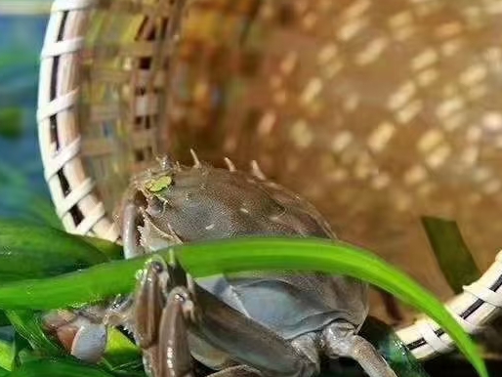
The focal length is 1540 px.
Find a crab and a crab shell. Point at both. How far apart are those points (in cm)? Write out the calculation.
Crab: at (226, 334), depth ≈ 37.4 cm
Crab shell: at (244, 216), depth ≈ 40.8 cm
Difference across the image ≈ 3.0 cm
Depth difference = 40.8 − 37.4 = 3.4 cm
Total distance = √(difference across the image² + depth difference²) = √(3.0² + 3.4²) = 4.5 cm
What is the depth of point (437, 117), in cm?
54.6
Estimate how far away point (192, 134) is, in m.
0.547
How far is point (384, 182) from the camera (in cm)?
54.6
